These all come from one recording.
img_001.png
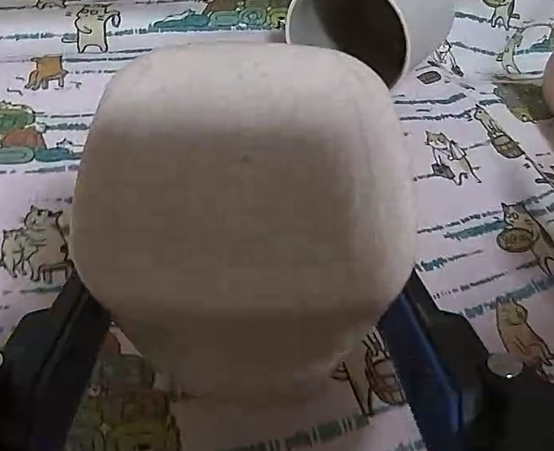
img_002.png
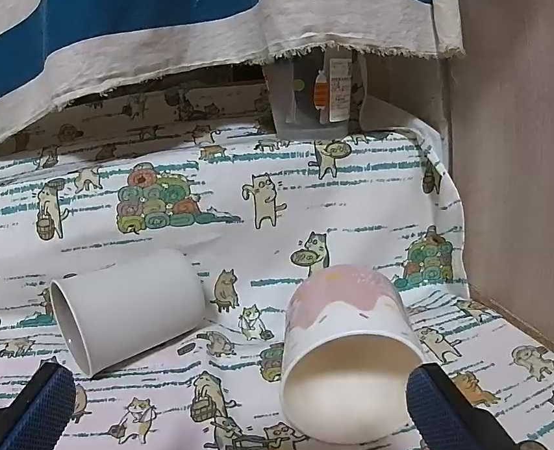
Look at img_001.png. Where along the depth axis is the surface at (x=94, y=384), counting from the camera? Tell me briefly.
0.163 meters from the camera.
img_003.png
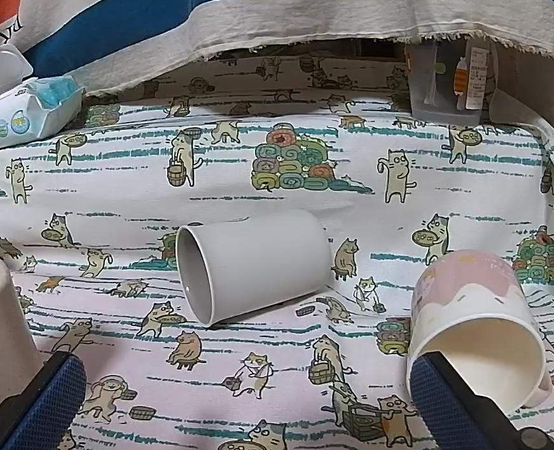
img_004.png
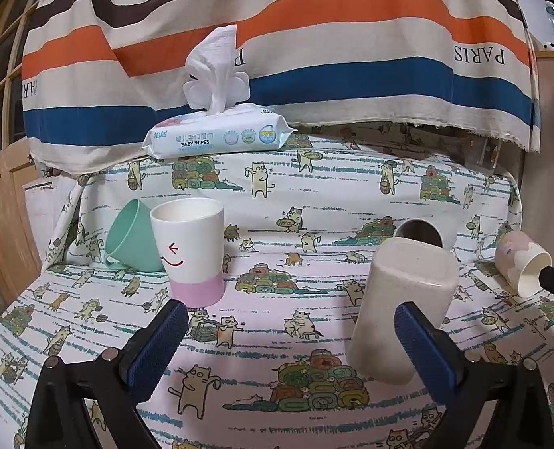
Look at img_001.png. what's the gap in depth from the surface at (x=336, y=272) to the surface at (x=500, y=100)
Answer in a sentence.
The surface at (x=500, y=100) is farther by 0.257 meters.
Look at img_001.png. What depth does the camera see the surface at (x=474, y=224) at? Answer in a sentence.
The depth is 0.249 meters.
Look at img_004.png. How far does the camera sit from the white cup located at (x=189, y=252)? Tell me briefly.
Estimated at 0.219 meters.
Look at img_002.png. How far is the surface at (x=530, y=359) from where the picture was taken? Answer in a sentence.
I'd estimate 0.257 meters.
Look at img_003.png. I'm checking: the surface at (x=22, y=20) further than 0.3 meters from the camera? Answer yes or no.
yes
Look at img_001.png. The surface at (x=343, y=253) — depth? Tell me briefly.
Maybe 0.087 meters.
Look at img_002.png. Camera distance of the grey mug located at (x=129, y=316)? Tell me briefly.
Around 0.270 meters.
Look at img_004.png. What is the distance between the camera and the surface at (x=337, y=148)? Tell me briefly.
About 0.411 meters from the camera.
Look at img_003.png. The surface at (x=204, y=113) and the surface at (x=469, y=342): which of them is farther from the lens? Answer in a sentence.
The surface at (x=204, y=113), it's more distant.
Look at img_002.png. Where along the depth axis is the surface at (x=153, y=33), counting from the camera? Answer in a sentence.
The camera is 0.302 meters from the surface at (x=153, y=33).
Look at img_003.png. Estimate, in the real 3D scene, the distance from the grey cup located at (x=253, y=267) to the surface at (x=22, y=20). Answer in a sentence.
It comes to 0.422 meters.
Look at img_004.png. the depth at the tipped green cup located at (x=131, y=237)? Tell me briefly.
Roughly 0.267 meters from the viewpoint.
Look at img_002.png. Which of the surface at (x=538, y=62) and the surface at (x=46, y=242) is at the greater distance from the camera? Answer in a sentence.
The surface at (x=46, y=242) is the more distant one.
